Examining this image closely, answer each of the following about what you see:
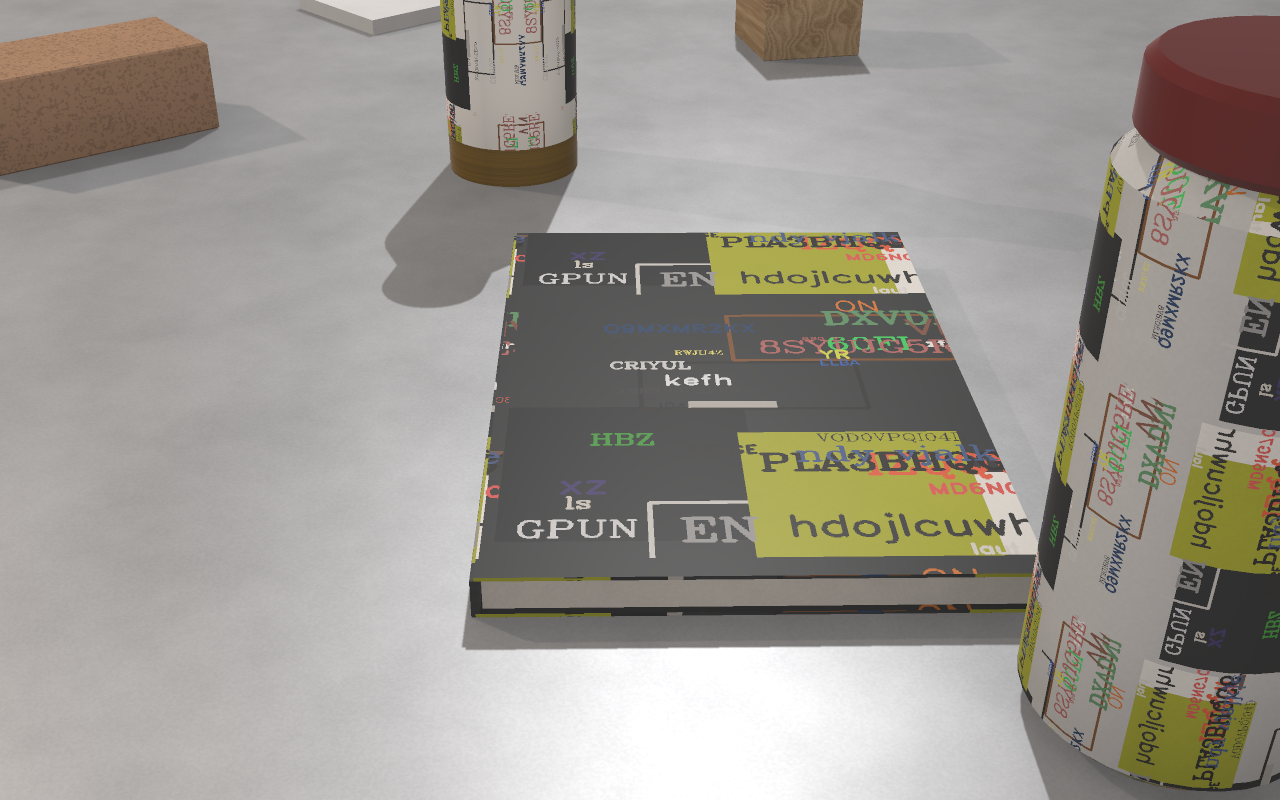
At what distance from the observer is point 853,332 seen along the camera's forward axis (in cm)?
42.3

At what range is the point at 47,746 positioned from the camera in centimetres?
28.7

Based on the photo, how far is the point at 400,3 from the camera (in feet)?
2.485

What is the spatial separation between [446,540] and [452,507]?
0.047 ft

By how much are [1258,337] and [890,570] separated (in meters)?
0.116

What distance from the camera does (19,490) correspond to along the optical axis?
1.205 feet

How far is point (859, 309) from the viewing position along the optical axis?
1.432 feet

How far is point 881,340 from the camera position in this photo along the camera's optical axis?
16.49 inches

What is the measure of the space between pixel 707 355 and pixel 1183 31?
19.0cm

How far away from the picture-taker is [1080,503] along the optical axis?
263mm

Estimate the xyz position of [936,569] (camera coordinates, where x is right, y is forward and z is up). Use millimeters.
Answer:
(68, 322, -39)

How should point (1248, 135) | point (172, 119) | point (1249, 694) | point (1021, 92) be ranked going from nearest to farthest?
point (1248, 135) → point (1249, 694) → point (172, 119) → point (1021, 92)

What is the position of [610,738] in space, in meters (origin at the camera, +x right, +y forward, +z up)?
(-0.006, 0.291, -0.070)

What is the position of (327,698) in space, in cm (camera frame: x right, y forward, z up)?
(-6.7, 30.0, -6.4)

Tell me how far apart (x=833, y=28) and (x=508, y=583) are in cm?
45.5

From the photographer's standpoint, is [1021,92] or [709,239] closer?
[709,239]

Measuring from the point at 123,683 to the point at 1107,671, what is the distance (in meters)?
0.203

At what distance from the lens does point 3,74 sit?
0.550m

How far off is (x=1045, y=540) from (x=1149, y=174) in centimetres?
8.1

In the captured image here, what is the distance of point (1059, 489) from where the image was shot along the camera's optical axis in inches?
10.67

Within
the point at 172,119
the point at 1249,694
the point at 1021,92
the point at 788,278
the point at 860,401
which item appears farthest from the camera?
the point at 1021,92

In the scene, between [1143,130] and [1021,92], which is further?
[1021,92]
